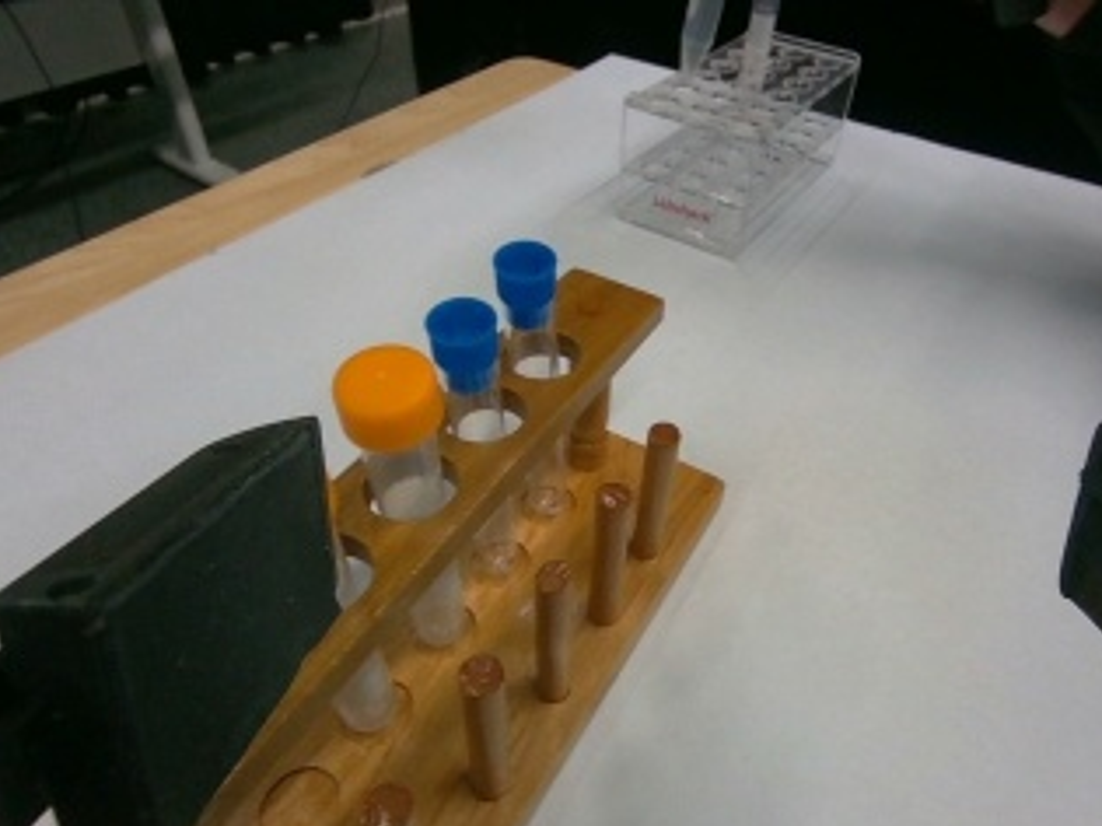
Where the blue cap at (526,264) currently is, that's where the orange cap at (386,386) should go; what's the move in the camera's left/right, up/down and forward/back directions? [centimetres]
Answer: right: 2.2 / up: 3.3 / forward: 4.4
width of the blue cap at (526,264) less than 3 centimeters? (yes/no)
Answer: yes
Is the width of the orange cap at (386,386) too great for fingers that open to 4 centimeters? (yes/no)
Answer: no
